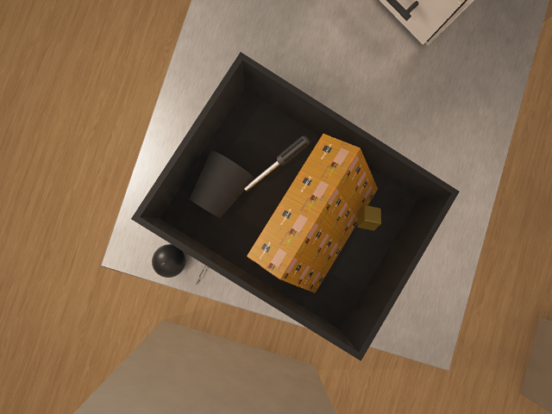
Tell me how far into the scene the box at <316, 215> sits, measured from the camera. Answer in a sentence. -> That's 50.9 centimetres.
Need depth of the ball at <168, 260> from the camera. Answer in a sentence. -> The camera is 60.1 centimetres from the ball at <168, 260>.
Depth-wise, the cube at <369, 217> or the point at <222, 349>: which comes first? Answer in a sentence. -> It's the cube at <369, 217>.
